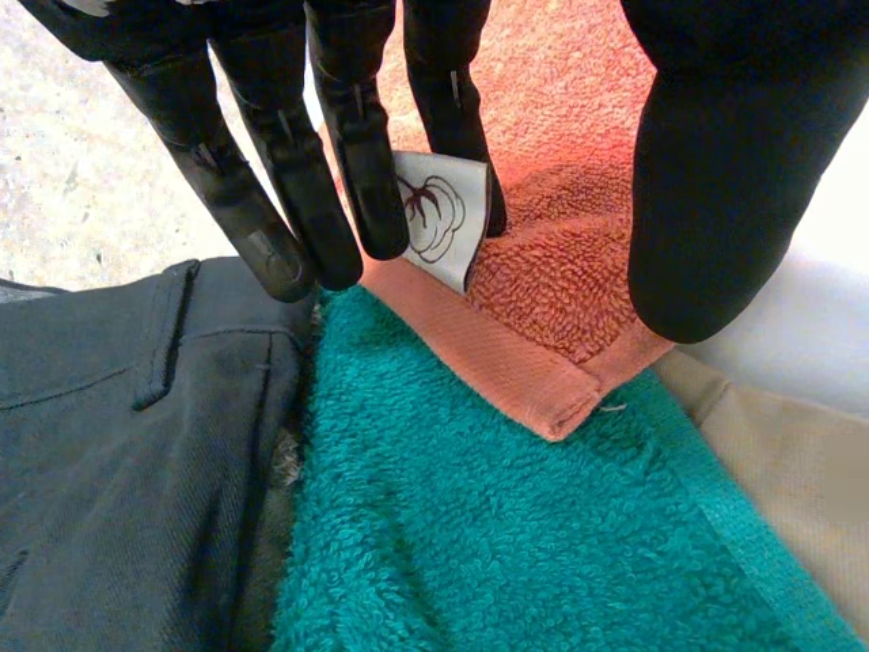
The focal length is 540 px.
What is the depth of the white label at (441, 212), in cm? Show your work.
True span ~ 3.2 cm
Opposite edges: (441, 155), (441, 280)
Apparent span = 280 - 155 = 125 px
Depth = focal length * true span / apparent span = 540 * 3.2 / 125 = 13.8 cm
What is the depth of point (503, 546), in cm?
9.9
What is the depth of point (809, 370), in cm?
10.3
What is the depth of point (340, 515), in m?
0.111
